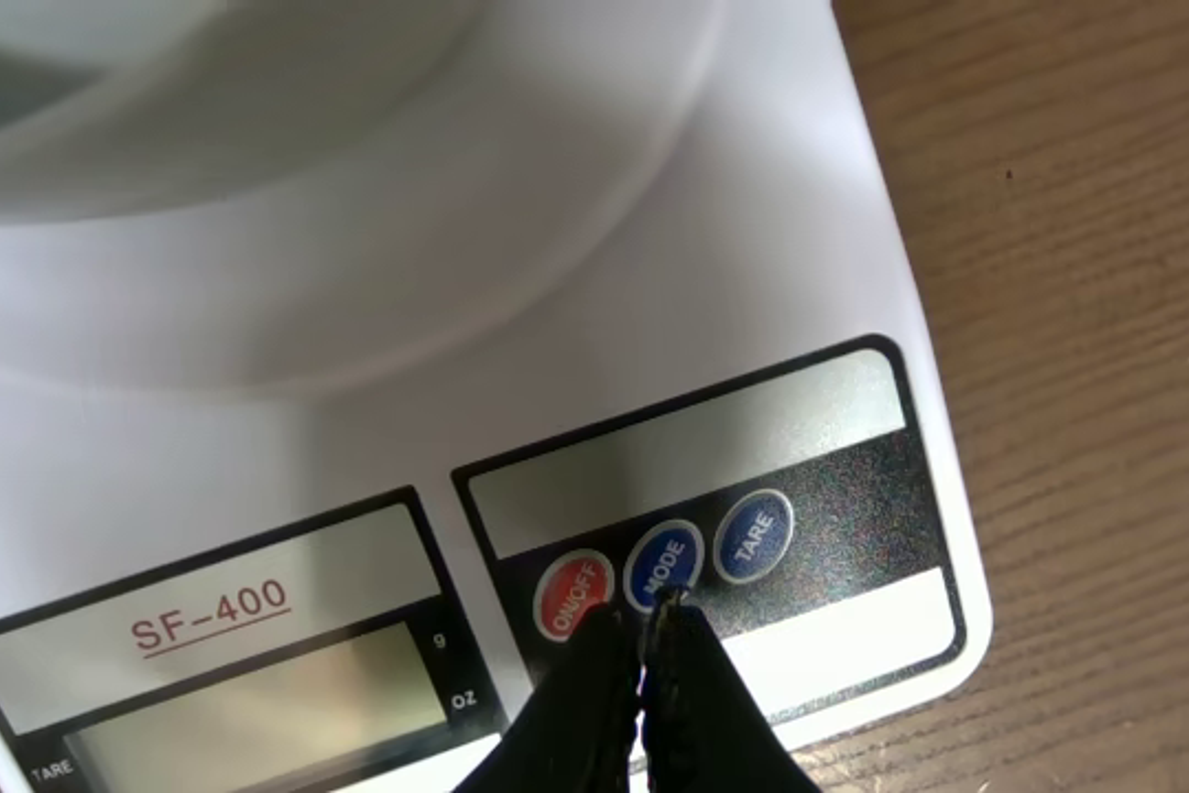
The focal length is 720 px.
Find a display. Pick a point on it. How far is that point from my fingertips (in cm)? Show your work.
Where the fingertips would meet: pixel (641, 650), depth ≈ 9.5 cm
Display: pixel (269, 694), depth ≈ 10.6 cm
Ahead = object depth − fingertip depth = 10.6 − 9.5 = 1.1 cm
Right of the fingertips ≈ -5.6 cm
Down from the fingertips ≈ 1.1 cm
Total distance = √(ahead² + right² + down²) = √(1.1² + (-5.6)² + 1.1²) = 5.8 cm
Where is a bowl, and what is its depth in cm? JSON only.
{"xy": [269, 153], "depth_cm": 9.2}
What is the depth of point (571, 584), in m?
0.108
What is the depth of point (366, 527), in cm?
10.3
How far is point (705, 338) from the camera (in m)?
0.104
